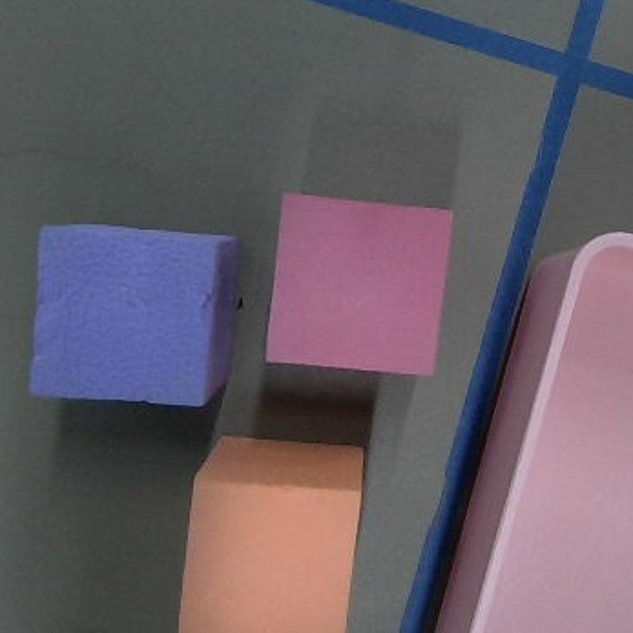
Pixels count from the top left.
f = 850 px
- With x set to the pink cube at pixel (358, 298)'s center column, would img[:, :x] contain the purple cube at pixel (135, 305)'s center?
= yes
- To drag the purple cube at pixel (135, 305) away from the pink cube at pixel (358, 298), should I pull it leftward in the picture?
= yes
